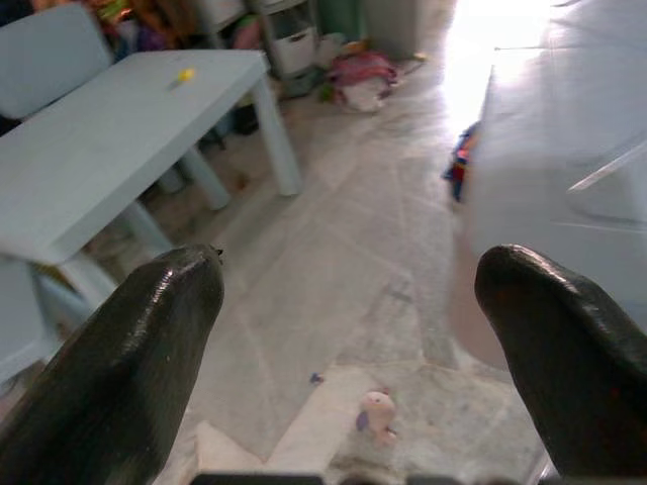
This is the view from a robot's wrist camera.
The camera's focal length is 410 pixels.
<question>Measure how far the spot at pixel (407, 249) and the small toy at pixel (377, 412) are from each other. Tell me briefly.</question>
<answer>Estimated: 17.5 inches.</answer>
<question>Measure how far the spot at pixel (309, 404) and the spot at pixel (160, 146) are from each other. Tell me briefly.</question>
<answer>Estimated: 24.2 inches.</answer>
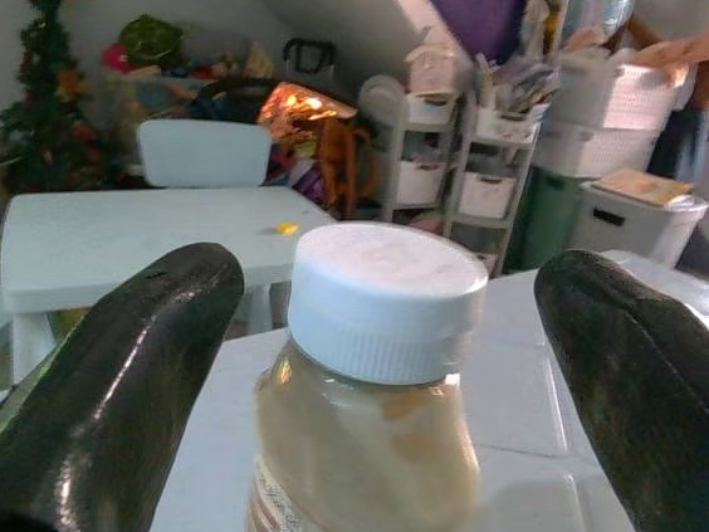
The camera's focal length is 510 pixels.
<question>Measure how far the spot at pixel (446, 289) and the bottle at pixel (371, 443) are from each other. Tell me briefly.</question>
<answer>Estimated: 1.1 inches.</answer>
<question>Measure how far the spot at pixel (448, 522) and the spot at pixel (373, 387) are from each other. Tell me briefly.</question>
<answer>Estimated: 1.4 inches.</answer>
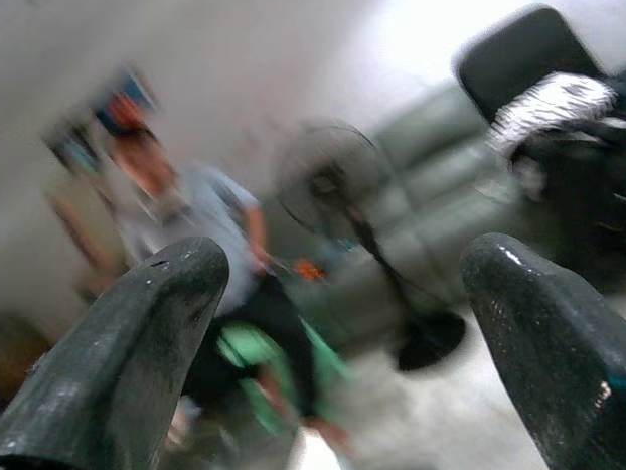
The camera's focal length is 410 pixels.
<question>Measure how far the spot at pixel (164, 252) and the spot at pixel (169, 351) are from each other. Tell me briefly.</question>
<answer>Estimated: 1.0 inches.</answer>
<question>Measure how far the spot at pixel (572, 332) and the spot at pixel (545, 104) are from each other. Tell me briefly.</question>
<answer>Estimated: 43.4 inches.</answer>
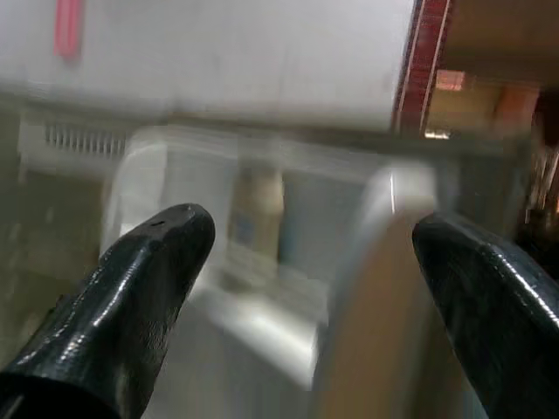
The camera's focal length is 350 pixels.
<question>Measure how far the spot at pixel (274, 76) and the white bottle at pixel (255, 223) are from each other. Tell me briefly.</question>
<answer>Estimated: 28.9 inches.</answer>
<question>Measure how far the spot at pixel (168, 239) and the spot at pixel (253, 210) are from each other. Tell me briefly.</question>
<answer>Estimated: 7.3 inches.</answer>
